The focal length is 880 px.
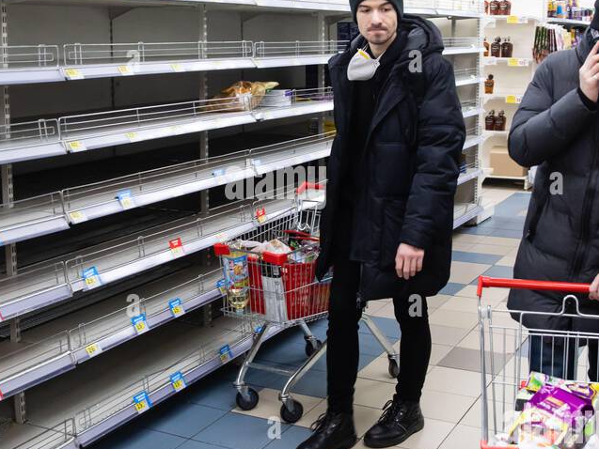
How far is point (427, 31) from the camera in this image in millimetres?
3426

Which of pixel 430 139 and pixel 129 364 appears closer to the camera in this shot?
pixel 430 139

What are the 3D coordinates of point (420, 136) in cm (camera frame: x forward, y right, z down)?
(342, 47, -34)

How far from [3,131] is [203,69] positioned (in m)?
1.13

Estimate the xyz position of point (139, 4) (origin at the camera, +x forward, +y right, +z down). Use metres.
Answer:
(4.72, -0.86, -1.19)

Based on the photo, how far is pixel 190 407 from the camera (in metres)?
4.17

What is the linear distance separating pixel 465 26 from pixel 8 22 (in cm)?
492

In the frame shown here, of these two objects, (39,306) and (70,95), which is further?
(70,95)

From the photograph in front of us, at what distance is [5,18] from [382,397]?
95.4 inches

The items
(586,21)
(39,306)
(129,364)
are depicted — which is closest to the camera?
(39,306)

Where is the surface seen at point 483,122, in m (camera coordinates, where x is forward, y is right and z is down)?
(8.84, 1.84, -1.02)

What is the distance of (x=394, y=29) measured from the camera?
3.34 meters

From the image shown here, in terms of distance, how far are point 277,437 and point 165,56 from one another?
265 cm

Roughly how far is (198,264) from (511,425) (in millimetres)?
2763

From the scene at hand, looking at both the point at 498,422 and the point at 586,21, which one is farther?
the point at 586,21

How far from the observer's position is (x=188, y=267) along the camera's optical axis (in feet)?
15.9

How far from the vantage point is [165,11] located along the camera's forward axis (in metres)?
5.43

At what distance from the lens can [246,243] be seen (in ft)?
13.5

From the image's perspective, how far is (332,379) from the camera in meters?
3.65

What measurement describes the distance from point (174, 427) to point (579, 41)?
240 centimetres

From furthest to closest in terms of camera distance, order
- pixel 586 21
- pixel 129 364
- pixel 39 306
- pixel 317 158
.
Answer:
pixel 586 21 > pixel 317 158 > pixel 129 364 > pixel 39 306

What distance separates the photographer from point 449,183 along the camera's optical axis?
11.1ft

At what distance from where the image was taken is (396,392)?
3.81 meters
